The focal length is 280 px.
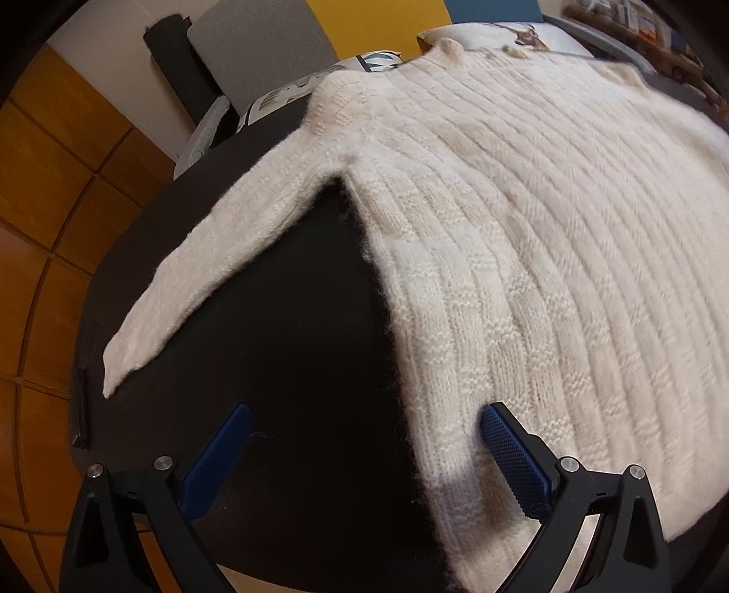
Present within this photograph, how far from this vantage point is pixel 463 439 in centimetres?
10.4

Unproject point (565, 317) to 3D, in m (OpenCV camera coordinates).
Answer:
(0.092, -0.002, 0.104)

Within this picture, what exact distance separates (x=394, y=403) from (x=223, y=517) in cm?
15.7

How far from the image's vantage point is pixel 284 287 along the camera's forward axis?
182mm

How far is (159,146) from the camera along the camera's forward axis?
86.7 centimetres

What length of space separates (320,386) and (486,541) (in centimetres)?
11.8

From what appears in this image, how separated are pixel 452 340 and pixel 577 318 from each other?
2.44 inches

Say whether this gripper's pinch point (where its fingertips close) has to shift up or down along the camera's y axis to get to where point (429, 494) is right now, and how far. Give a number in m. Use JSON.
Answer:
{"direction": "down", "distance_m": 0.039}

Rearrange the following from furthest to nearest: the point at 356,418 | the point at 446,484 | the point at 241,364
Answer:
the point at 241,364
the point at 356,418
the point at 446,484

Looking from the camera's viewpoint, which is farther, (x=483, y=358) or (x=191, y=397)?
(x=191, y=397)

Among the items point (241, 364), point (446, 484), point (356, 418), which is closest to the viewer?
point (446, 484)

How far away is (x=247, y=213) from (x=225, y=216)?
0.029m

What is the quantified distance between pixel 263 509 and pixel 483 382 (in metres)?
0.152

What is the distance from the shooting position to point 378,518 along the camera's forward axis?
0.120 meters

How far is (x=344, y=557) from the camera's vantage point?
0.383ft

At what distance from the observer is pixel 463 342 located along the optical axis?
115 mm

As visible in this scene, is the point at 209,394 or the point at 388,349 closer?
the point at 388,349

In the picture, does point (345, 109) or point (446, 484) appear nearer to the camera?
point (446, 484)

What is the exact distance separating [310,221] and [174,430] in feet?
0.687

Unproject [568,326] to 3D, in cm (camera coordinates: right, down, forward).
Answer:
(9.2, 0.2, 10.2)

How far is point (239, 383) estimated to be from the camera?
0.570ft

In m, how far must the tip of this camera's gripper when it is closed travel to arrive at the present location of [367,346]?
0.029

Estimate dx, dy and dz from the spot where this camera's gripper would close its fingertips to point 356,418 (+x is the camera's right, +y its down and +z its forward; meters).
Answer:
(-0.003, 0.015, 0.009)

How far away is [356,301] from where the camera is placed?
162 mm

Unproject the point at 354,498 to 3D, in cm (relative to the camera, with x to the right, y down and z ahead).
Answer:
(-0.5, 9.3, 12.8)

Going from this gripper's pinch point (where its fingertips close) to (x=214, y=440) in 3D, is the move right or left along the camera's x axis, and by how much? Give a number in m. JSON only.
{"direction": "left", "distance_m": 0.052}

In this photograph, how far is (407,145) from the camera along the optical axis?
0.175m
